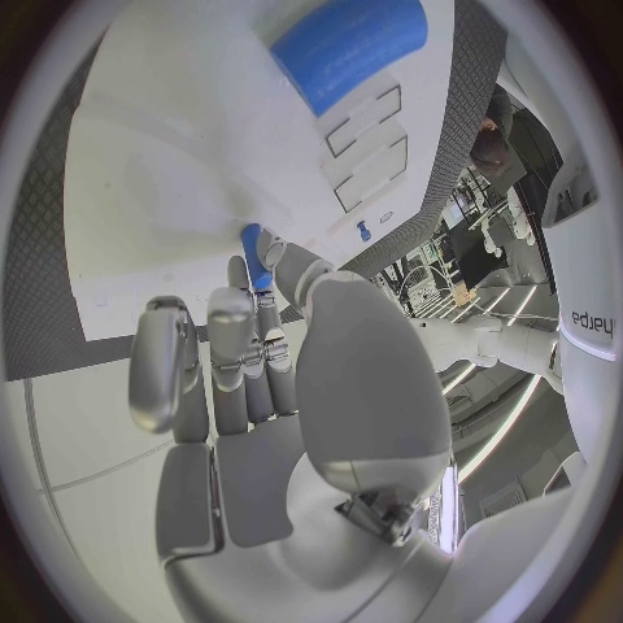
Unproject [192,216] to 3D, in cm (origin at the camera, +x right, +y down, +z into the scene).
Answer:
(-7.7, -5.2, 9.9)

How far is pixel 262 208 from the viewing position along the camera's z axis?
0.127 m

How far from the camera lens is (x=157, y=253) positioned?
0.105 metres

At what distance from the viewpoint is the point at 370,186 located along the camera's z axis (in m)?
0.134

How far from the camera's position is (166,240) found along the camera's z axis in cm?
10.1

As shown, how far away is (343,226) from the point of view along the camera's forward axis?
0.679ft

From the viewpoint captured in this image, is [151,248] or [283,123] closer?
[283,123]

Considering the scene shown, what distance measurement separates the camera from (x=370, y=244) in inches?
12.45

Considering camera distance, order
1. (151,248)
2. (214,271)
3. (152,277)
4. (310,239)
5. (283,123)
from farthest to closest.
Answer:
(310,239) → (214,271) → (152,277) → (151,248) → (283,123)

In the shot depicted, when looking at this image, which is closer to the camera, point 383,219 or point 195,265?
point 195,265

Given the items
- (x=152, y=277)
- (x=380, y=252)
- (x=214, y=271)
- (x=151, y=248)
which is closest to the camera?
(x=151, y=248)

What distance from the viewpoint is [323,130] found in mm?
88

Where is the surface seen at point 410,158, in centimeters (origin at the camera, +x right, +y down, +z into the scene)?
(11.0, -12.7, 13.7)

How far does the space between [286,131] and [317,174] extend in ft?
0.144

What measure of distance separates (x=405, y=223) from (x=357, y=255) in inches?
4.71

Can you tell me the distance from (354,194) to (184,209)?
0.131 metres

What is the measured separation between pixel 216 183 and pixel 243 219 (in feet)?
0.129

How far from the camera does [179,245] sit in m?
0.113

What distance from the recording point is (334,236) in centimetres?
22.1

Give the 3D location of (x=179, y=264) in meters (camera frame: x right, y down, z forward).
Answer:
(-0.110, -0.033, 0.129)

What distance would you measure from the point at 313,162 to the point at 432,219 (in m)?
0.452

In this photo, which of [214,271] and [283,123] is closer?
[283,123]

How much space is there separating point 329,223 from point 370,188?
0.205 feet
